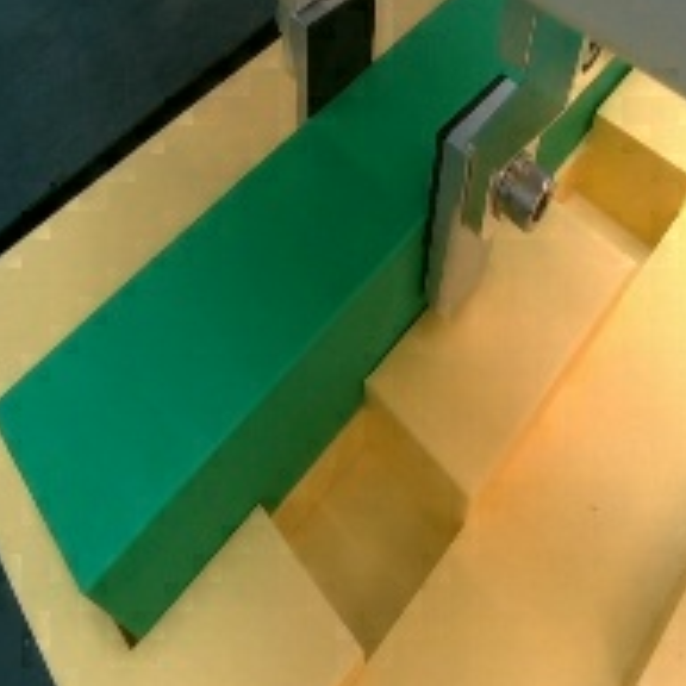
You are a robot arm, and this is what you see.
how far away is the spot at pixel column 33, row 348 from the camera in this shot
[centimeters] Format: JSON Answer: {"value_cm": 15}
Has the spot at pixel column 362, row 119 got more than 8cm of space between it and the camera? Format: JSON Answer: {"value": true}
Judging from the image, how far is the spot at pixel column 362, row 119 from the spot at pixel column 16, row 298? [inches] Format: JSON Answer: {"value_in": 4}
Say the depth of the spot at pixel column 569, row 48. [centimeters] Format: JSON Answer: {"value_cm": 9}
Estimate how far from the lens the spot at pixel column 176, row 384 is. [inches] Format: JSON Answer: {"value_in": 4}
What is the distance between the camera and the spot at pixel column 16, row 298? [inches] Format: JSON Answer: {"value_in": 6}
